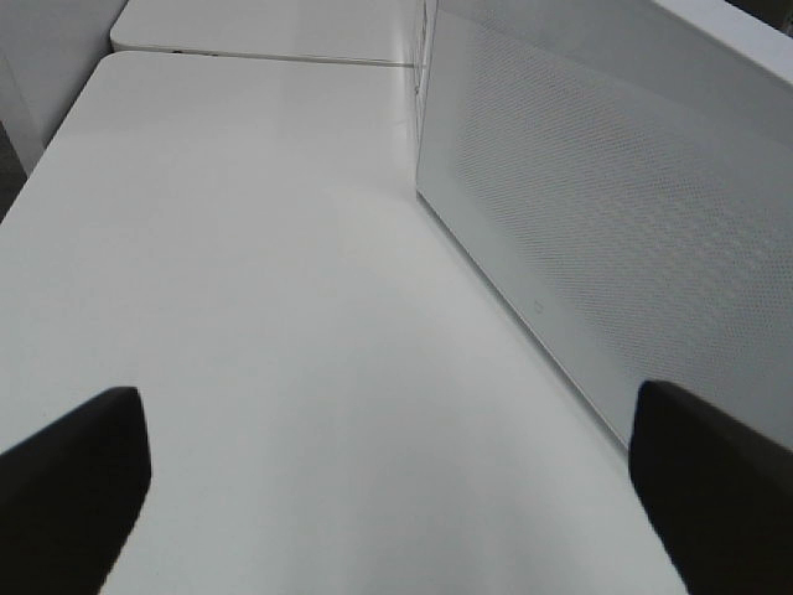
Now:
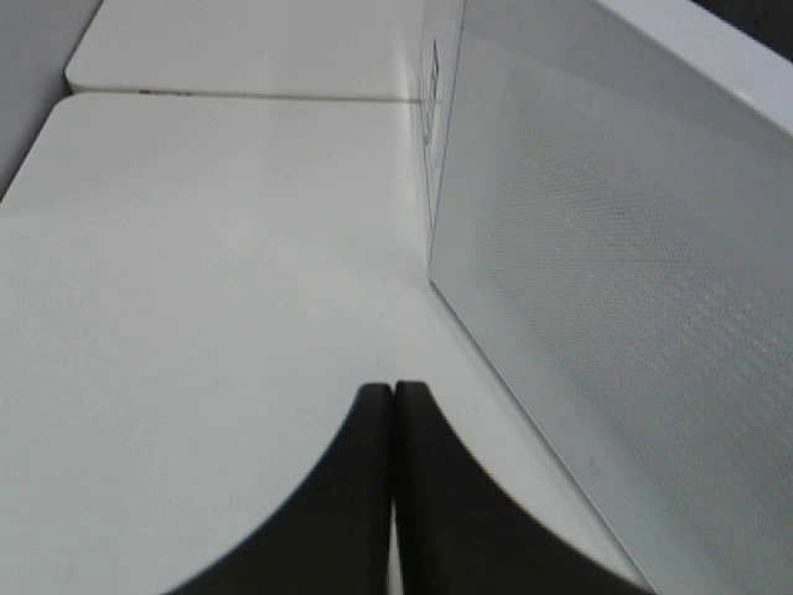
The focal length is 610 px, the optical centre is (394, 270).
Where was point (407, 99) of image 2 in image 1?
[402, 64]
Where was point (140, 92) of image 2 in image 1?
[174, 51]
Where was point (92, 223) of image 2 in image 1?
[136, 146]
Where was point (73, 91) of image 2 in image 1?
[116, 49]
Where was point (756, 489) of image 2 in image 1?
[641, 269]
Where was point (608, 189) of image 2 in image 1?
[542, 64]
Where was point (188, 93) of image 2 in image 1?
[215, 54]
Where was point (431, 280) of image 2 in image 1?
[418, 192]
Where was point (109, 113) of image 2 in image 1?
[148, 66]
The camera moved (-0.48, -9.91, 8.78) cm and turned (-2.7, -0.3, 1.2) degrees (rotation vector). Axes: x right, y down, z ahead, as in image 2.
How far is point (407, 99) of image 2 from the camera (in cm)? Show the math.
Match in image 1: (402, 64)
Lens distortion: small
With the camera's turn undone = (402, 64) rotated by (2.7, 0.3, -1.2) degrees = (401, 31)
Disparity in y = 31 - 99 = -68 px
Pixels from centre = 31 - 270 = -239 px
Depth = (focal length × move down - pixels from centre × move ahead) / disparity = (610 × (-9.91) - (-239) × 8.78) / (-68) = (-6045.1 - (-2098.42)) / (-68) = -3946.68 / (-68) = 58.0 cm
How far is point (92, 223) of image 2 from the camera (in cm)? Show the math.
Match in image 1: (136, 146)
Lens distortion: small
With the camera's turn undone = (136, 146) rotated by (2.7, 0.3, -1.2) degrees = (134, 122)
Disparity in y = 122 - 223 = -101 px
Pixels from centre = 122 - 270 = -148 px
Depth = (focal length × move down - pixels from centre × move ahead) / disparity = (610 × (-9.91) - (-148) × 8.78) / (-101) = (-6045.1 - (-1299.44)) / (-101) = -4745.66 / (-101) = 47.0 cm
